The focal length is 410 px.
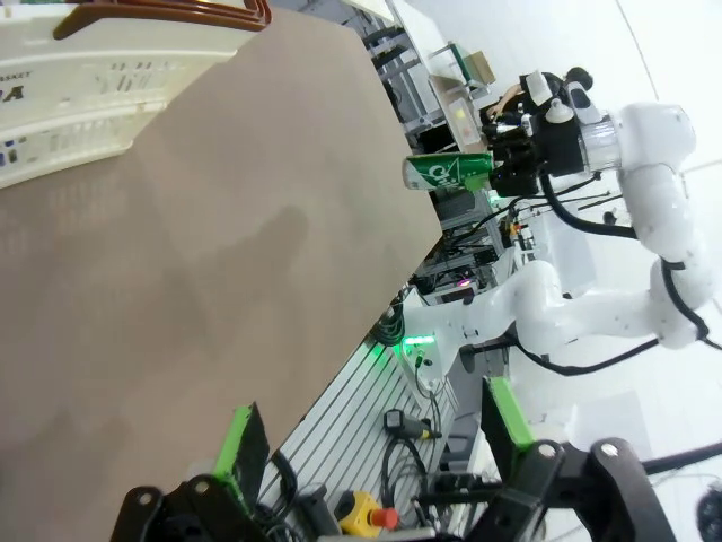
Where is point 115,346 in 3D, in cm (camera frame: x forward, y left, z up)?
(29.7, 20.7, -5.7)

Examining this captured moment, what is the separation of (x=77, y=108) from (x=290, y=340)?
1.142 feet

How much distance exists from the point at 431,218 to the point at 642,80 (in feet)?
9.920

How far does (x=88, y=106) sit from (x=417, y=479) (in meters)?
0.958

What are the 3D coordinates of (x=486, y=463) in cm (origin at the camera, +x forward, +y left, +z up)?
(99.8, -33.4, -50.0)

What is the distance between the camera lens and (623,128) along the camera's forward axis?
447 millimetres

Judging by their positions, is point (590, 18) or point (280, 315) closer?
point (280, 315)

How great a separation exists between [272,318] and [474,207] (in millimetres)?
2305

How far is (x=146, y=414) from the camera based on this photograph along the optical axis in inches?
11.95

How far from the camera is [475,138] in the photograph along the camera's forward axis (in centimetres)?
254.4

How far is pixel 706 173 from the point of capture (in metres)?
2.545

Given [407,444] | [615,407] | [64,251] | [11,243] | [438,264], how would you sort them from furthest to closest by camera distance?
[438,264], [615,407], [407,444], [64,251], [11,243]

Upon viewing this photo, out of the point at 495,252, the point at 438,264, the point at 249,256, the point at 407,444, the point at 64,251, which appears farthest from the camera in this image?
the point at 438,264

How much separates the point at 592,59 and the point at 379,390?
10.934 feet

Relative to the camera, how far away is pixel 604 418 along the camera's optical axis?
1.138 m

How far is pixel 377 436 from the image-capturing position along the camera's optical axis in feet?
2.682

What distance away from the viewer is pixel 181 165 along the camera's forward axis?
0.401 meters

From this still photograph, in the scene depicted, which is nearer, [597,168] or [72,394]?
[72,394]

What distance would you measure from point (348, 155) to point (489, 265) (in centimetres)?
204.7

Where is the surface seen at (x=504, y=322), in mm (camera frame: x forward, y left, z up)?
(882, -318, -100)

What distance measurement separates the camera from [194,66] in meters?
0.246

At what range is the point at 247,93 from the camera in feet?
1.714
